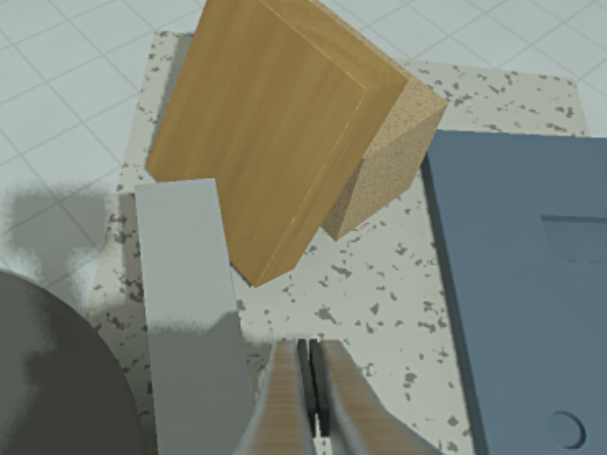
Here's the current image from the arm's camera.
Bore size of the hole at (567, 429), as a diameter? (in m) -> 0.014 m
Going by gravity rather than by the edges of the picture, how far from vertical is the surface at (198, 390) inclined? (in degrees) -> 90 deg
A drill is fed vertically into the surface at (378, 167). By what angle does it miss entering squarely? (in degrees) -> 90 deg
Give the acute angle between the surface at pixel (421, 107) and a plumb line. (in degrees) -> 89 deg
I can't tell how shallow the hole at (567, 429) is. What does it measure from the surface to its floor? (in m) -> 0.003 m
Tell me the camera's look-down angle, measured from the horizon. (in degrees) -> 56 deg
